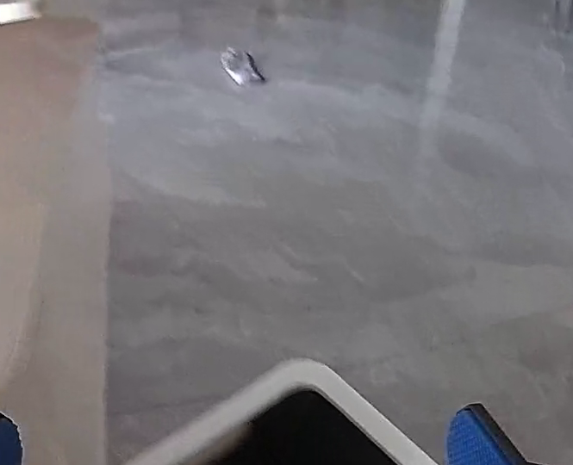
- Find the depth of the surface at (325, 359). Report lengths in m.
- 0.755 m
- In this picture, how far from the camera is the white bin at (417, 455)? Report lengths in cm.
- 33.5 cm
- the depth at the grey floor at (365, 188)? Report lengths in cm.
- 110.4 cm
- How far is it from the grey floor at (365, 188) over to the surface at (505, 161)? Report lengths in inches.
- 16.9 in
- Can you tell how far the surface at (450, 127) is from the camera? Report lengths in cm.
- 137.2 cm
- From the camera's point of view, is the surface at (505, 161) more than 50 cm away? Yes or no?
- Yes
